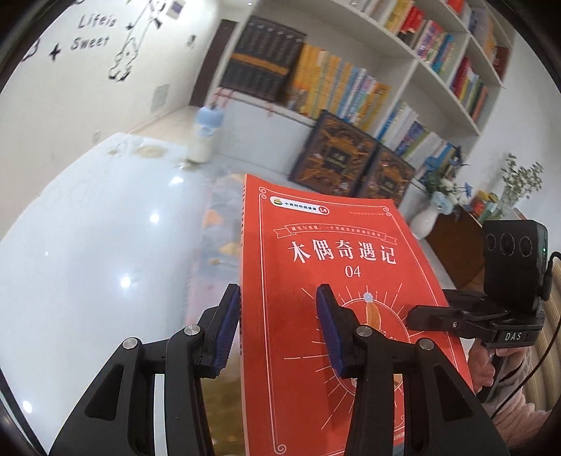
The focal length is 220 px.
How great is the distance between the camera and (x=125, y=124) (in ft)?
4.920

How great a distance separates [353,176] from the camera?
0.614m

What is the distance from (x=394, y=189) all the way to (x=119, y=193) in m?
0.768

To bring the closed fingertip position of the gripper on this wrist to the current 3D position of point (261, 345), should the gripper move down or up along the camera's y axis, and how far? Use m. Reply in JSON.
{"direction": "down", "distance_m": 0.024}

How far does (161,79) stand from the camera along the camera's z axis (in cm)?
178.2

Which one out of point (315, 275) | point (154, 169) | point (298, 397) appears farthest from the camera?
point (154, 169)

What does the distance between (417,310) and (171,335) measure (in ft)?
0.742

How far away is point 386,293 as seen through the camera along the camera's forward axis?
14.7cm

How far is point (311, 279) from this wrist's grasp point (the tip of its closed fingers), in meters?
0.024

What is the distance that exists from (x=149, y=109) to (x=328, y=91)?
7.913 feet

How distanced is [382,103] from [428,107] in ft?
1.268

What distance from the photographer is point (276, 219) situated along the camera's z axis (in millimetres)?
168

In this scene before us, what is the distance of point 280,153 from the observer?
589 mm

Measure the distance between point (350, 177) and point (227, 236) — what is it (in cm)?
44.9

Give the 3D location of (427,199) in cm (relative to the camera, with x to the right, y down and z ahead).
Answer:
(63.9, -14.7, 75.4)

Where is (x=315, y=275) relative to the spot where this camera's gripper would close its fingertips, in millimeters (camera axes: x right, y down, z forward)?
(25, -7, 11)

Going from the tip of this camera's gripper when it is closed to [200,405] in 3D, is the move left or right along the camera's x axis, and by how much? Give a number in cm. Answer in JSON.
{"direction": "left", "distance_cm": 2.3}

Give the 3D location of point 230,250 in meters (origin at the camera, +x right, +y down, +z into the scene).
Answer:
(-0.069, 0.024, 0.307)

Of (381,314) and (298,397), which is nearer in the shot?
(298,397)

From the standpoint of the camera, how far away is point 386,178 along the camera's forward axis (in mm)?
627

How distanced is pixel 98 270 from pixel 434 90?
1.096 m

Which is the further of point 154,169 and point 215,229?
point 154,169

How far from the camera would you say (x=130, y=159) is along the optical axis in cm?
38.6

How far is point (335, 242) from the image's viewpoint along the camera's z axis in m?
0.169

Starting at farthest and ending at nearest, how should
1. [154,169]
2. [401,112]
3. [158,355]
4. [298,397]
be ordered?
[401,112] → [154,169] → [298,397] → [158,355]

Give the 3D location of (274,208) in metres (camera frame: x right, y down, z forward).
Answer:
(-0.003, -0.021, 0.177)
